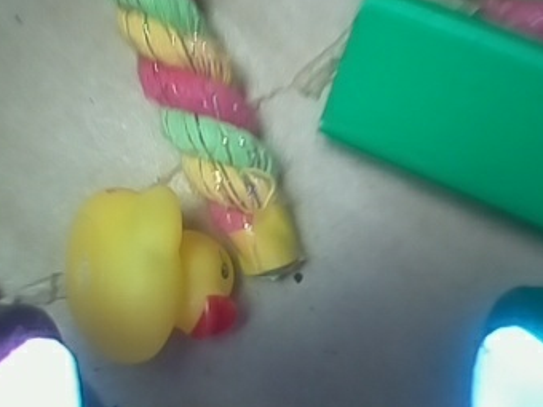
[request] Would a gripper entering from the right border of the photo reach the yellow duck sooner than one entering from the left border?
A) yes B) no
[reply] B) no
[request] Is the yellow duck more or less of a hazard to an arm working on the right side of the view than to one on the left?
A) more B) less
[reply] B) less
